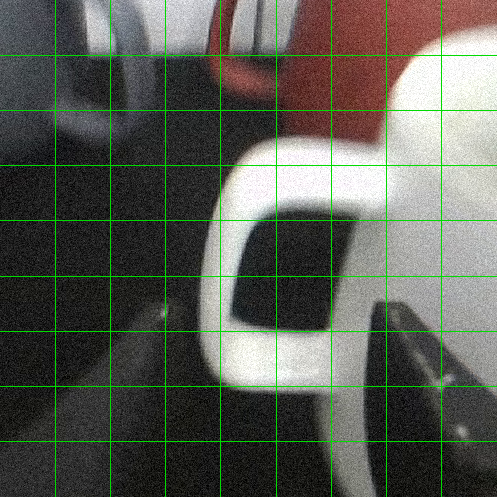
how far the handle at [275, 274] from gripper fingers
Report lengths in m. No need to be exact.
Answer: 0.10 m.
